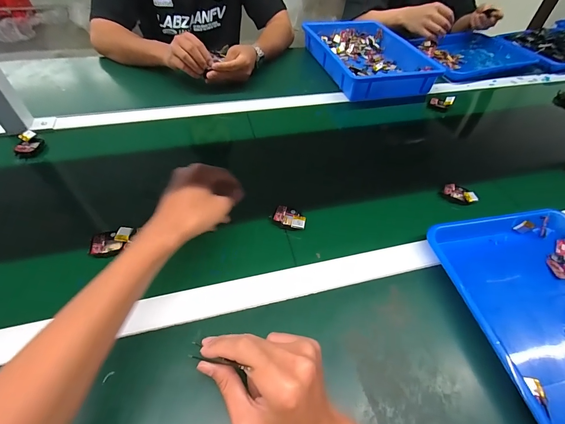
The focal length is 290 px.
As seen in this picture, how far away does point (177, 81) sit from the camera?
86.3 centimetres

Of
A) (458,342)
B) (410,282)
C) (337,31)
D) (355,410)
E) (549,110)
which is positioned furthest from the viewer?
(549,110)

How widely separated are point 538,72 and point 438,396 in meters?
0.986

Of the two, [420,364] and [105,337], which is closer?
[105,337]

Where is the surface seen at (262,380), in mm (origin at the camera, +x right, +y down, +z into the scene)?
(-15, 127, 222)

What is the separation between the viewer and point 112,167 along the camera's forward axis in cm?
85.3

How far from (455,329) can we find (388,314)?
7.6cm

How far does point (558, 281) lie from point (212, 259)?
476mm

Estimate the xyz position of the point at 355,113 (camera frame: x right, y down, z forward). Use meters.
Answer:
(0.181, -0.241, 0.723)

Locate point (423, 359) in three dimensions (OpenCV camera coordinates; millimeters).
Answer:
(161, 168, 335)

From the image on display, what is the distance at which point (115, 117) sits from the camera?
0.619 m

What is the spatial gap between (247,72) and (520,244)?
2.072 feet

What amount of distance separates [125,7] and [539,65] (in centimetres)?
117.5

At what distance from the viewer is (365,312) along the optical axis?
0.371m

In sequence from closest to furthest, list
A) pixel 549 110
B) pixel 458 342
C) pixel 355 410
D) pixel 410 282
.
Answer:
pixel 355 410
pixel 458 342
pixel 410 282
pixel 549 110

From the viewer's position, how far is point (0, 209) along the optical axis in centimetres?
53.0

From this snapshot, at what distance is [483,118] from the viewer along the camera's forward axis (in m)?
2.214

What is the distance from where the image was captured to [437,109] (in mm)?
706

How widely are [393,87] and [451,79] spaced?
0.704ft

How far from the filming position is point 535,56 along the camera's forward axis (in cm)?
86.7

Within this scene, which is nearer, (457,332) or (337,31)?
(457,332)

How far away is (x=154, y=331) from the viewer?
33.8cm

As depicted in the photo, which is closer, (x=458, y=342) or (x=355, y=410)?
(x=355, y=410)
